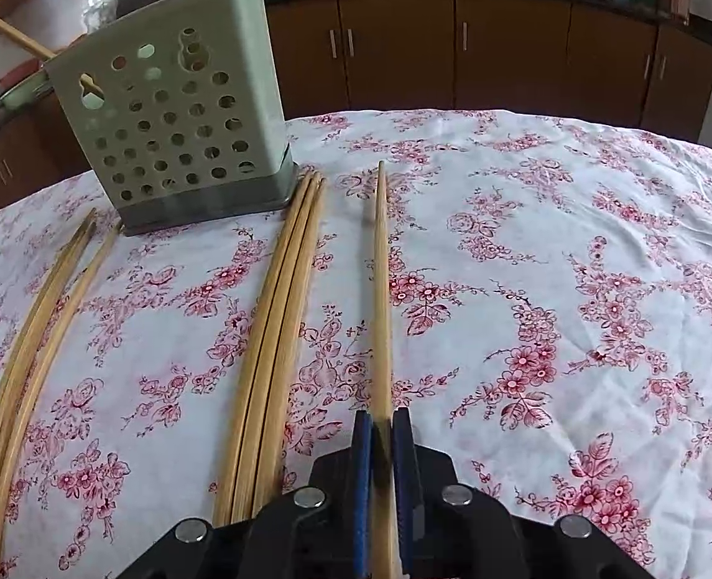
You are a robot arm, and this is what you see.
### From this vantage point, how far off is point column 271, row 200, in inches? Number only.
9.0

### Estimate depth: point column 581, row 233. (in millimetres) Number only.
189

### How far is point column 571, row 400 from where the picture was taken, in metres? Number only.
0.122

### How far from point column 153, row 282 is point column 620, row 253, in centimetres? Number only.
26.2

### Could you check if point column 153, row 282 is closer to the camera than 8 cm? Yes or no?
no

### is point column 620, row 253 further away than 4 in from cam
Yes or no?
yes

